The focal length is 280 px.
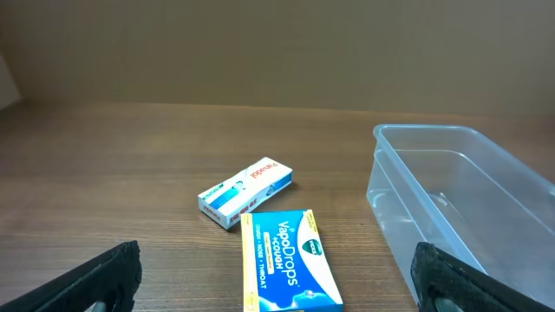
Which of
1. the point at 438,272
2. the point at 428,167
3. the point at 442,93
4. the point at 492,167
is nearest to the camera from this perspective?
the point at 438,272

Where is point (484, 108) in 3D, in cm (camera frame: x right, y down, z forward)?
(46.4, -10.8, 62.6)

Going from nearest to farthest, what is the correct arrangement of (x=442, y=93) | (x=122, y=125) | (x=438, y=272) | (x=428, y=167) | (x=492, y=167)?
(x=438, y=272)
(x=492, y=167)
(x=428, y=167)
(x=122, y=125)
(x=442, y=93)

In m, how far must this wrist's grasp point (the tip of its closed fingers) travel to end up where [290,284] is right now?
0.16

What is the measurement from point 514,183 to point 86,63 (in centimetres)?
72.0

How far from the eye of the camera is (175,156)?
1.454ft

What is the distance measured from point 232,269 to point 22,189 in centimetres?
30.9

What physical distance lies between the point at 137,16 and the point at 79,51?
0.15 m

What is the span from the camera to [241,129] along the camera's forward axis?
52.9cm

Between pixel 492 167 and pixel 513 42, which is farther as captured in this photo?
pixel 513 42

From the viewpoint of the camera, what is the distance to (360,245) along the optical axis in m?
0.31

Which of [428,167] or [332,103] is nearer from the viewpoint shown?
[428,167]

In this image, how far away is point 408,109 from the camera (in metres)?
0.62

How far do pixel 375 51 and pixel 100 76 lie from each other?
0.56 metres

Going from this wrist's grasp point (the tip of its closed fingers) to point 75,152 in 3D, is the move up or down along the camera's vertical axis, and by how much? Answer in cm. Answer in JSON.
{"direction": "up", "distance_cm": 4.0}

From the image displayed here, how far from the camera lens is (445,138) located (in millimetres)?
349

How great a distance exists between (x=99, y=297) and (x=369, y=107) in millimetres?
621

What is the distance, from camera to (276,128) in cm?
53.5

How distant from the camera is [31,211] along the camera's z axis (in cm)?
33.1

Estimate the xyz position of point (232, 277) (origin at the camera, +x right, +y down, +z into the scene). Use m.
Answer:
(-0.044, 0.117, 0.272)

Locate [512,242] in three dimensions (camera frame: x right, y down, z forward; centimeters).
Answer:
(23.7, 8.6, 28.1)

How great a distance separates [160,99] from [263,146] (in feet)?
0.92

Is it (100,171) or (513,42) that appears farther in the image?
(513,42)

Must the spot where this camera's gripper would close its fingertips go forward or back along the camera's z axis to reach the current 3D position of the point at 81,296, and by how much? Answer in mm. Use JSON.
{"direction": "back", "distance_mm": 28}

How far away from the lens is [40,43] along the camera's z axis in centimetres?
54.2

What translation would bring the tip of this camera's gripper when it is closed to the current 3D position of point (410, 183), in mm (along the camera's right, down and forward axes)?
(119, -10, 154)

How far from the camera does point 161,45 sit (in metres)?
0.55
